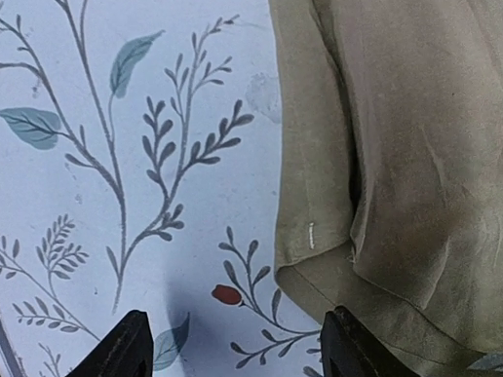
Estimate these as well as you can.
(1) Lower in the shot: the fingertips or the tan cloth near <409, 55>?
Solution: In the shot, the fingertips appear lower than the tan cloth near <409, 55>.
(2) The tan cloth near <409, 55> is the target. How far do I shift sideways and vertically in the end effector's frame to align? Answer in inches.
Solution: It's 2.5 in right and 3.0 in up in the gripper's frame.
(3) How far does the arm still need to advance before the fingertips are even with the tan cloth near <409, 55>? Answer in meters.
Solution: 0.050 m from the fingertips.
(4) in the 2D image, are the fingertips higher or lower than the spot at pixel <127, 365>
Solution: The fingertips are higher in the 2D image.
